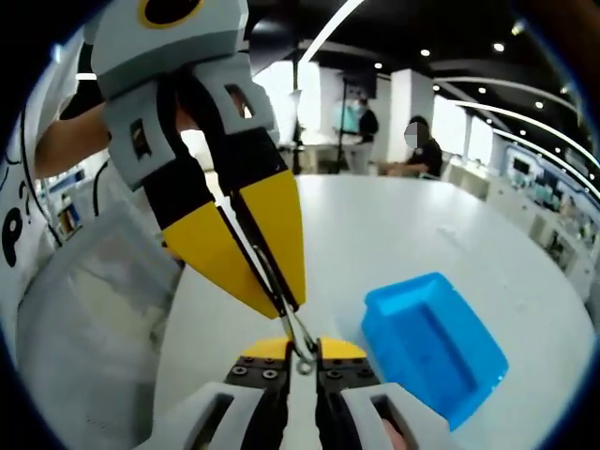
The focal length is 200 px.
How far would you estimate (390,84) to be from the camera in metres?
2.712

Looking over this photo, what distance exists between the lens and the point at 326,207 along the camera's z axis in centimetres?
49.3

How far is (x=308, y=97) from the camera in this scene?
2845 mm

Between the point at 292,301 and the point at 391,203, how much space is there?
0.548 m

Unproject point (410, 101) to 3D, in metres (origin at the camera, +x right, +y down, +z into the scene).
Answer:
(1.892, -2.439, 2.480)

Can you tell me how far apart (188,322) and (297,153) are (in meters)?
0.825

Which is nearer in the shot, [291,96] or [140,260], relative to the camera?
[140,260]

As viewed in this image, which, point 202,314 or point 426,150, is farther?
point 426,150

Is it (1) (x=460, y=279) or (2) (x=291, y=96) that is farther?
(2) (x=291, y=96)

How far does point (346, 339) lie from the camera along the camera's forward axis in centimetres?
20.3

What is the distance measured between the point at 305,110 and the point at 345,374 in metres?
3.712

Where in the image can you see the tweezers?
[292, 323]

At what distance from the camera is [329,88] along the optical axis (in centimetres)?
281.3

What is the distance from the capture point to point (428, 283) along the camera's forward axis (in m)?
0.217

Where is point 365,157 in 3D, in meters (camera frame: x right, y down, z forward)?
(0.719, -0.947, 2.069)

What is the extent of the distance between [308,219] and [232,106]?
1.239 ft

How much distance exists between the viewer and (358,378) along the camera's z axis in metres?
0.061

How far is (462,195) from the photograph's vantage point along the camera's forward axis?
2.328ft
